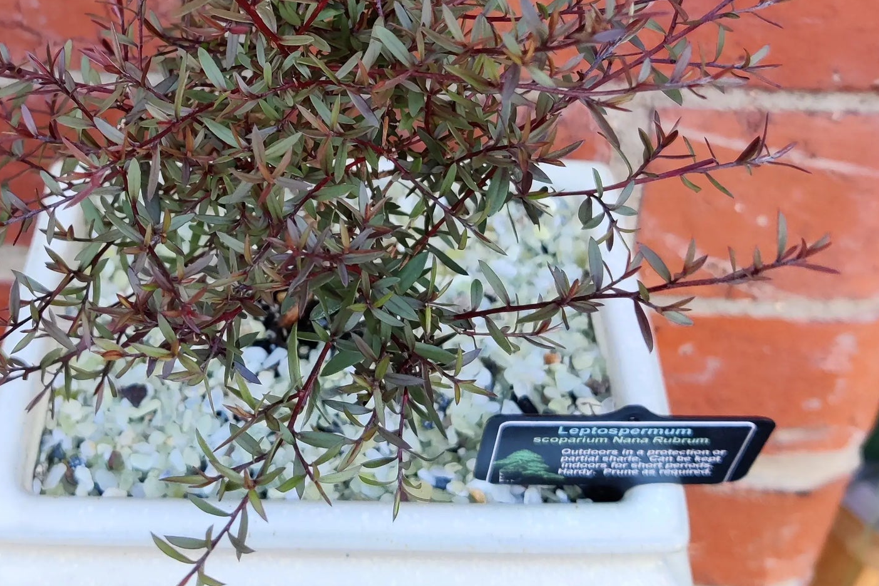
The maximum extent of the black plastic plant label at (620, 449) is roughly 6.4 centimetres.
The black plastic plant label at (620, 449) lies at roughly 34.8 centimetres from the camera.
Measured from the camera, the white ceramic pot at (333, 559) is 34.4 centimetres away.
